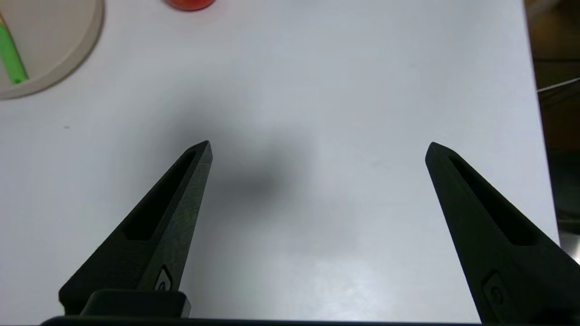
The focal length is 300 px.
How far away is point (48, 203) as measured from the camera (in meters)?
0.29

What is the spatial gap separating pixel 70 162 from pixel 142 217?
27.6 centimetres

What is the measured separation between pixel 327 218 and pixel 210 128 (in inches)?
6.19

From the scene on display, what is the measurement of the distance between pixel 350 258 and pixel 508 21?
1.220ft

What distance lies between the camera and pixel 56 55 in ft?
1.02

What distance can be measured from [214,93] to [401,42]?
236 millimetres

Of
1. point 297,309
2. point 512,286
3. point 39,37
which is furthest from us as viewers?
point 39,37

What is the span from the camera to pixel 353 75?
347 mm

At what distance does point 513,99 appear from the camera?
1.177 ft

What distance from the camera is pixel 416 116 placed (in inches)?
13.48

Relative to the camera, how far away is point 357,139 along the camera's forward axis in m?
0.33

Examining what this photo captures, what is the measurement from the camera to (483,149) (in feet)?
1.12

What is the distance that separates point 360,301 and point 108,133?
0.31m

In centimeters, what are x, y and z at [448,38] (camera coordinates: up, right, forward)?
(16.2, 19.7, 37.0)

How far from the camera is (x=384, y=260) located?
0.30m

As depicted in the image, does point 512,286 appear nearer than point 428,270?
Yes

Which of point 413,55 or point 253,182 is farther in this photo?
point 413,55

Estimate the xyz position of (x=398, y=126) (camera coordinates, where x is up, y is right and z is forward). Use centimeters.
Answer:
(4.6, 12.2, 33.7)

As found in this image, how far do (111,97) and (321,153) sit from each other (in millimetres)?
235

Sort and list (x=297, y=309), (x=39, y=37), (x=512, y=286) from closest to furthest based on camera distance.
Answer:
(x=512, y=286)
(x=297, y=309)
(x=39, y=37)

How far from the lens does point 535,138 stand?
0.35m

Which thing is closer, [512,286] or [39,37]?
[512,286]

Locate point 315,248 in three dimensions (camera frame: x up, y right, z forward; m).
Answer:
(-0.083, 0.023, 0.298)
